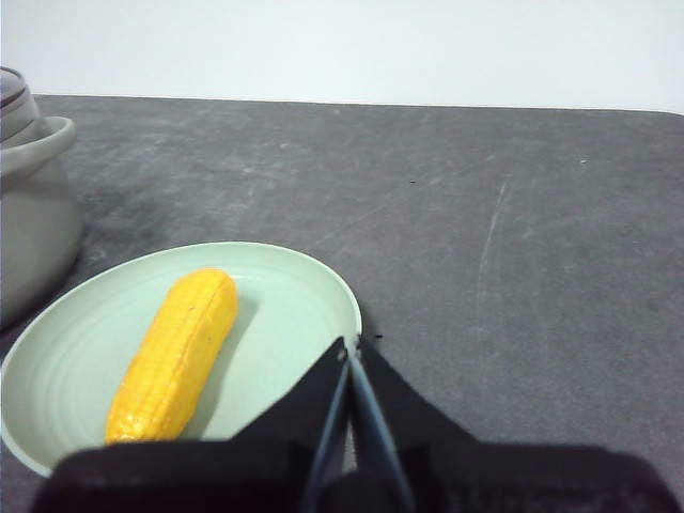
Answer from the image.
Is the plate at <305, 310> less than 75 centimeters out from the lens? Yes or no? yes
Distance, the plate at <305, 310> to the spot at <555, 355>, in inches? 6.4 inches
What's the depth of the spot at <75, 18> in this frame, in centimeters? 77.4 centimeters
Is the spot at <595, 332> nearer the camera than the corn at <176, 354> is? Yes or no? no
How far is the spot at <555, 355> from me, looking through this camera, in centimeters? 29.8 centimeters
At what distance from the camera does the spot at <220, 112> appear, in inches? 29.3 inches
